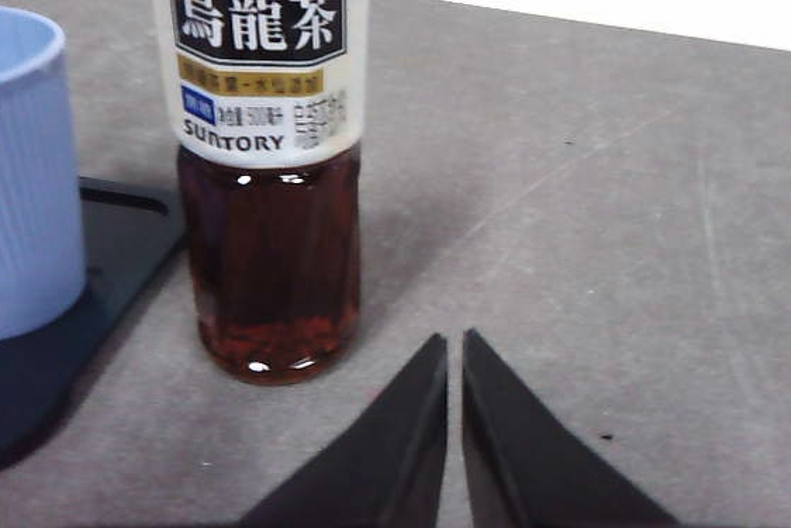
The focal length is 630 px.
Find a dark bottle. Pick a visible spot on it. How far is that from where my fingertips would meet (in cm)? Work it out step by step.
Where the fingertips would meet: at (456, 353), depth ≈ 12.3 cm
Dark bottle: at (265, 134), depth ≈ 18.9 cm
Forward = object depth - fingertip depth = 18.9 - 12.3 = 6.6 cm
Right of the fingertips ≈ -5.6 cm
Down from the fingertips ≈ -4.9 cm
Straight-line distance = √(forward² + right² + down²) = √(6.6² + (-5.6)² + (-4.9)²) = 9.9 cm
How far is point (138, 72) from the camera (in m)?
0.449
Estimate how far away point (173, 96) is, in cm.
19.2
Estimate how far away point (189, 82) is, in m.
0.184
